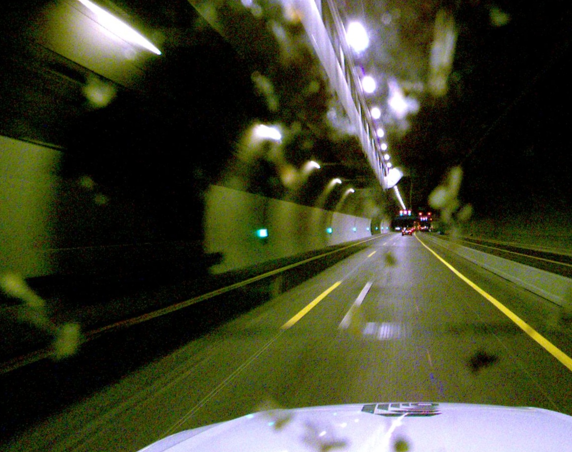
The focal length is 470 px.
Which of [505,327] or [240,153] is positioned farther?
[240,153]

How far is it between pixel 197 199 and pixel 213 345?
10491mm

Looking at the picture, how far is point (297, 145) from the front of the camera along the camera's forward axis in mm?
21775

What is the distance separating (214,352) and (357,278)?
29.3ft

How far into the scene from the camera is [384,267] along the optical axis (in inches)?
724

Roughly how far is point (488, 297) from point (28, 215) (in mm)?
8835

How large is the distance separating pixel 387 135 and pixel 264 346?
26528 mm

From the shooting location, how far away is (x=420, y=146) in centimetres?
3735

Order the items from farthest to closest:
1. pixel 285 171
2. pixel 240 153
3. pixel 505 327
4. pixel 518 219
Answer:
pixel 518 219 → pixel 285 171 → pixel 240 153 → pixel 505 327

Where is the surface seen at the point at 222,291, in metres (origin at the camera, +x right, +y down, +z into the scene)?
(-1.47, 1.66, 12.92)

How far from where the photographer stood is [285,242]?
26840 millimetres

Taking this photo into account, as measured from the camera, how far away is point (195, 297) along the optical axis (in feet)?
39.0

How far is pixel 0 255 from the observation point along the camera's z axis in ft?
29.3

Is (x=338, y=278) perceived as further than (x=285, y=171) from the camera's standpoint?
No

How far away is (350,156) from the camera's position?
937 inches

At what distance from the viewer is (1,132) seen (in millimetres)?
8675

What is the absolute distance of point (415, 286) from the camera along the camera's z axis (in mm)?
12115

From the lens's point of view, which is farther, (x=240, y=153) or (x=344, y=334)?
(x=240, y=153)

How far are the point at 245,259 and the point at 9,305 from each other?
11.5 meters

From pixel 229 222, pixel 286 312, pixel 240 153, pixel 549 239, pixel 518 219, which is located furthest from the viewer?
pixel 518 219

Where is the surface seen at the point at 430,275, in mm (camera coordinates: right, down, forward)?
(4700, 1571, 14614)

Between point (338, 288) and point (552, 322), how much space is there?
20.8ft

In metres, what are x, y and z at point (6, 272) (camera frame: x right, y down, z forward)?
(-4.37, 0.75, 9.04)
